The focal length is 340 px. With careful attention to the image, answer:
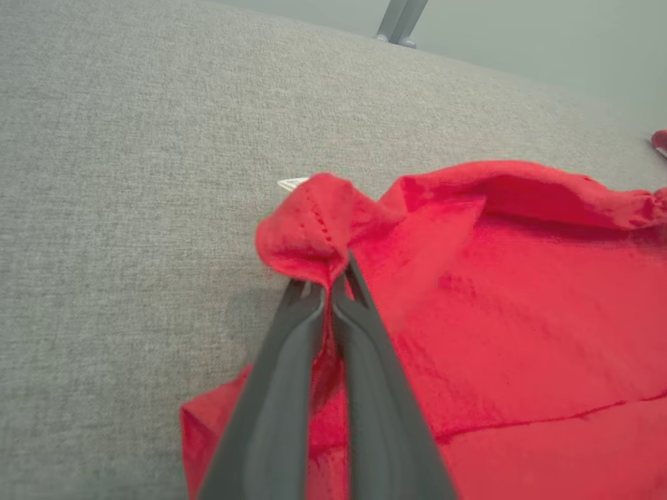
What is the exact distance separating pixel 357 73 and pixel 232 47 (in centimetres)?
8.8

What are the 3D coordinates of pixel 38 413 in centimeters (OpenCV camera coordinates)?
(-8.7, 4.9, 9.4)

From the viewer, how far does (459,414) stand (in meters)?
0.136

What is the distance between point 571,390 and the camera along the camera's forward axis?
0.159 metres

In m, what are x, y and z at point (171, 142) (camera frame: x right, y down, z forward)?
(-0.077, -0.051, 0.154)

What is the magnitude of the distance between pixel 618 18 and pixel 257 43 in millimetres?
793

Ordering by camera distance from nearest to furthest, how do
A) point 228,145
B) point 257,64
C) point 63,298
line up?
1. point 63,298
2. point 228,145
3. point 257,64

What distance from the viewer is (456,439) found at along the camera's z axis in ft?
0.416

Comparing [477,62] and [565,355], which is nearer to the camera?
[565,355]

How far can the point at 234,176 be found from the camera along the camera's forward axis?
0.156 meters

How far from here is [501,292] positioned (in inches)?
6.73

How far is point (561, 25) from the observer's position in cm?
62.5

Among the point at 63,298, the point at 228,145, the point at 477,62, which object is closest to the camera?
the point at 63,298

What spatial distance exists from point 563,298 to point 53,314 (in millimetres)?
229

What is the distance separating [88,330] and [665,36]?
107.9 centimetres

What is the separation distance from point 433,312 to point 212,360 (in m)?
0.094

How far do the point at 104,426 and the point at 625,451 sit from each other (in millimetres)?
206

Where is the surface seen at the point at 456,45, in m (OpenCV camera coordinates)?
(0.229, -0.381, 0.620)

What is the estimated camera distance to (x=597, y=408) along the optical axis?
0.160 metres

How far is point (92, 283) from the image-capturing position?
0.375ft

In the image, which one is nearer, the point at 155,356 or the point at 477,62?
the point at 155,356

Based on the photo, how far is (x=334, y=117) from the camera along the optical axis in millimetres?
201

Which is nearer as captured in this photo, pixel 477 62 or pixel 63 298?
pixel 63 298
